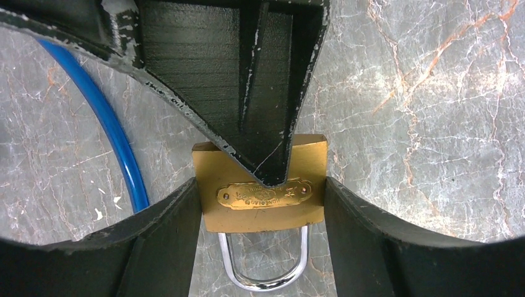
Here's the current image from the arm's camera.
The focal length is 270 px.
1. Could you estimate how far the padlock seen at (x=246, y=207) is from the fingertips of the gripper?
1.8 centimeters.
